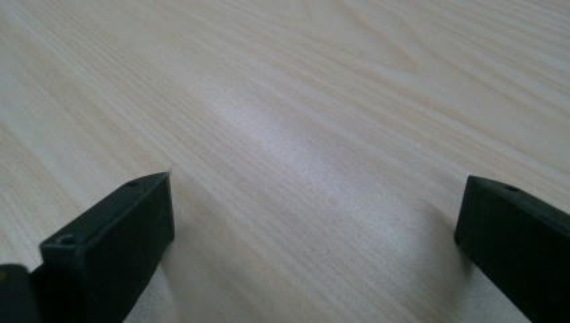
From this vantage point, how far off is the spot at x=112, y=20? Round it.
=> Roughly 15 centimetres from the viewpoint.
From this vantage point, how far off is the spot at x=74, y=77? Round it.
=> Roughly 13 centimetres from the viewpoint.
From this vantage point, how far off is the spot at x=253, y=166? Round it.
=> Roughly 11 centimetres from the viewpoint.
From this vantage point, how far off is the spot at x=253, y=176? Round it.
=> Roughly 11 centimetres from the viewpoint.
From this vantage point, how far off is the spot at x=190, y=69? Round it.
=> Roughly 13 centimetres from the viewpoint.
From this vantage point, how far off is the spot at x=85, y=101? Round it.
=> Roughly 12 centimetres from the viewpoint.
